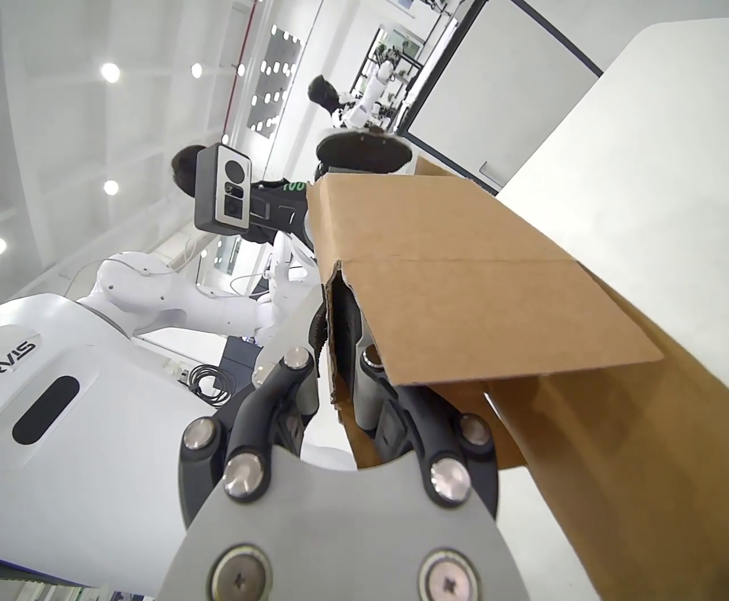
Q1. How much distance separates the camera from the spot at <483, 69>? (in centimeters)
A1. 63 centimeters

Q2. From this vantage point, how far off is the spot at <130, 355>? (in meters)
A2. 0.33 meters

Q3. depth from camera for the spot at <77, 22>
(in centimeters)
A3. 264 centimeters

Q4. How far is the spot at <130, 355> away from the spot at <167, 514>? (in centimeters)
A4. 18 centimeters

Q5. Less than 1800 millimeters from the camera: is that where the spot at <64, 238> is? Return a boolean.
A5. False

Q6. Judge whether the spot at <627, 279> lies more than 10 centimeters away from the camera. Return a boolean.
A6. True

